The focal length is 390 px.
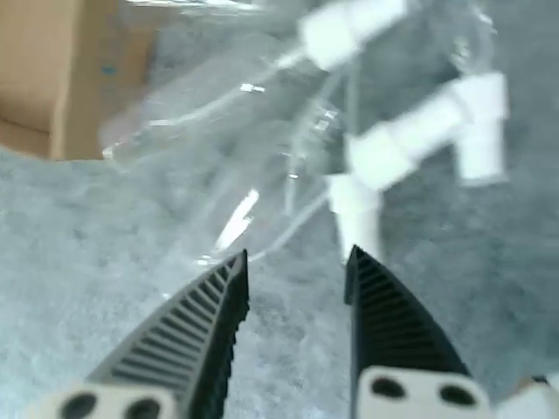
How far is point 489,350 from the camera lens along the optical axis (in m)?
0.172

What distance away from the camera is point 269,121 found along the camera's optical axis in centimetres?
19.4

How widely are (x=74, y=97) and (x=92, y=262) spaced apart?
11.0 cm

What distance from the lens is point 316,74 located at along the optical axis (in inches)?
7.24

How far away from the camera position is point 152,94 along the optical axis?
0.714 feet

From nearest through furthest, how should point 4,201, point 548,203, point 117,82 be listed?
point 548,203
point 117,82
point 4,201

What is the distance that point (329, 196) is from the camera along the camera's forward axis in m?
0.188

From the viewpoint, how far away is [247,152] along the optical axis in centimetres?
20.0

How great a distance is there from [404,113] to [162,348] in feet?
0.450

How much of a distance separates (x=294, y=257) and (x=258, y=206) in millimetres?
32

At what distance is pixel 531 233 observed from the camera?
0.160m

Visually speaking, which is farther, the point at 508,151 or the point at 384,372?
the point at 508,151

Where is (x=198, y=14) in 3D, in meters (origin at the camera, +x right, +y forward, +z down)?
(-0.040, 0.199, -0.100)

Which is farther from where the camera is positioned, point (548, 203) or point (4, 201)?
point (4, 201)

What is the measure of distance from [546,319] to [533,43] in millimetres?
110

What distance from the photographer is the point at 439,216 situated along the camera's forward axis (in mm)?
173

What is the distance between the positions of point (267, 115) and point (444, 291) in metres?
0.117

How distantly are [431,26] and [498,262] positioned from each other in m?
0.103

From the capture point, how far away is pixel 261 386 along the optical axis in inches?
8.54

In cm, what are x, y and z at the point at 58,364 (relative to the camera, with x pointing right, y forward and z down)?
(-16.3, 29.2, 11.2)

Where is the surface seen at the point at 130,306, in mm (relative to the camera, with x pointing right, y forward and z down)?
(-93, 249, 59)

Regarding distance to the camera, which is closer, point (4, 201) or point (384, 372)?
point (384, 372)

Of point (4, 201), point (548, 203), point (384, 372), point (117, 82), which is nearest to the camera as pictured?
point (384, 372)
